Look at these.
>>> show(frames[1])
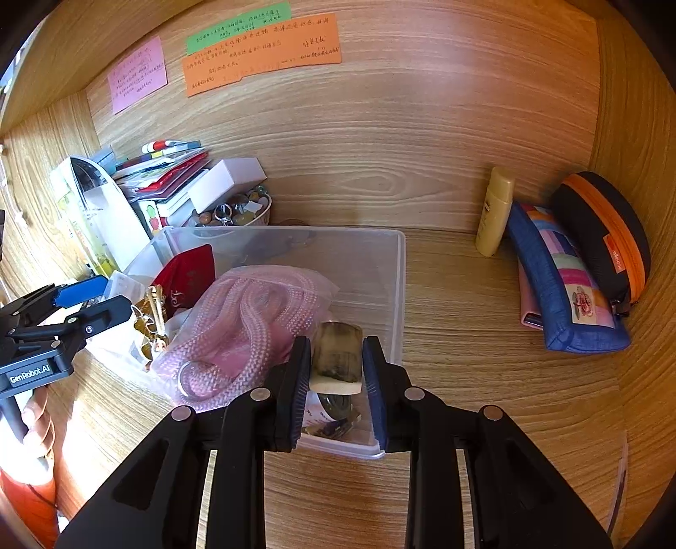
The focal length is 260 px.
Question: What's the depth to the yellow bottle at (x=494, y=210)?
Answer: 232 mm

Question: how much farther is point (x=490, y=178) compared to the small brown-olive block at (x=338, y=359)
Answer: 115 mm

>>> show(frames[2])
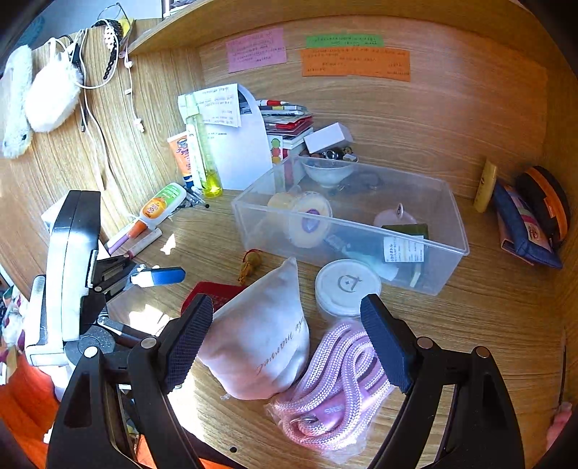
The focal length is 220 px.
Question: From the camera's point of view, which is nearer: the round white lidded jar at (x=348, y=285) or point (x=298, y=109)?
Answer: the round white lidded jar at (x=348, y=285)

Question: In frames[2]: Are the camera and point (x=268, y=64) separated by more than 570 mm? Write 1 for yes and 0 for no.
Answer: 0

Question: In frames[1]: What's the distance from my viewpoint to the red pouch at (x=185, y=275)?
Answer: 172 mm

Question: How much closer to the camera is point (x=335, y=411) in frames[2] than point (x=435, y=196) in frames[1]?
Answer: 170 mm

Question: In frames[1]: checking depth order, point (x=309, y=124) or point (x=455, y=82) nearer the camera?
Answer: point (x=455, y=82)

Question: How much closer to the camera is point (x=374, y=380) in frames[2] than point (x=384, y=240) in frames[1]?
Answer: 65 mm

